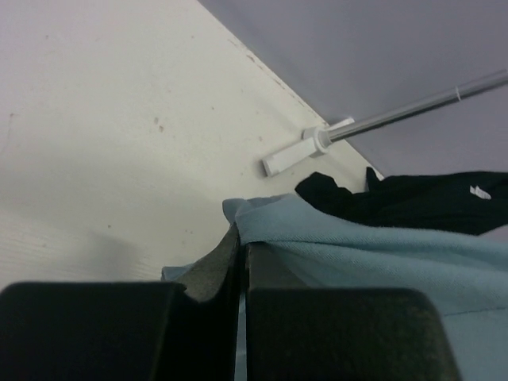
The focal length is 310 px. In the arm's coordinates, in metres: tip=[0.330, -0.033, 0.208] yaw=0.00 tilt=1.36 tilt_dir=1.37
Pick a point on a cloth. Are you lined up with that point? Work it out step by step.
Cloth: at (374, 254)
Spot straight below the gripper: (241, 243)
Error right in the image ≈ 0.032 m
Error up in the image ≈ -0.009 m
Image right, in the arm's axes = (cos(yaw), sin(yaw)) = (cos(0.00), sin(0.00)) = (1.000, 0.000)
Image up, in the arm's axes = (-sin(yaw), cos(yaw)) = (0.000, 1.000)
Move = error right × image right + error up × image up = 0.032 × (1.000, 0.000) + (-0.009) × (0.000, 1.000) = (0.032, -0.009) m
New position = tip + move = (0.330, -0.033) + (0.032, -0.009) = (0.362, -0.042) m
Distance to move = √(0.032² + (-0.009)²) = 0.033 m
Lined up (within 0.02 m)? 0.033 ≥ 0.02, so no
